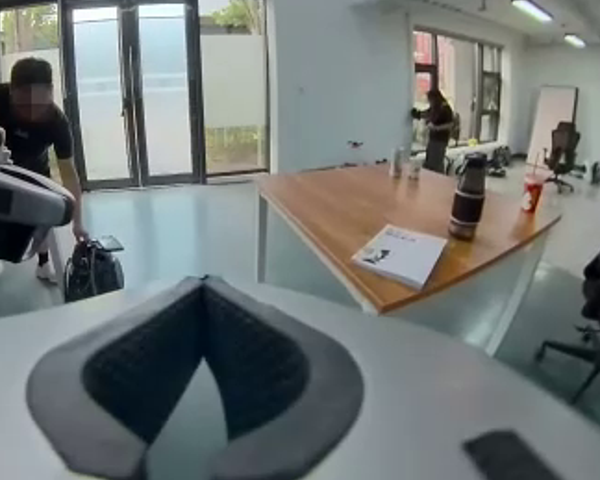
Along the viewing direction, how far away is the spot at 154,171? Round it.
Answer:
317 cm
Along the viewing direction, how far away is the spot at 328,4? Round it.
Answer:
292 cm
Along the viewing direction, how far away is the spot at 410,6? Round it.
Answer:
348 cm
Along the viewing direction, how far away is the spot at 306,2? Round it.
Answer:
278 cm
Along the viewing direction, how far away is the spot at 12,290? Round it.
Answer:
134 cm
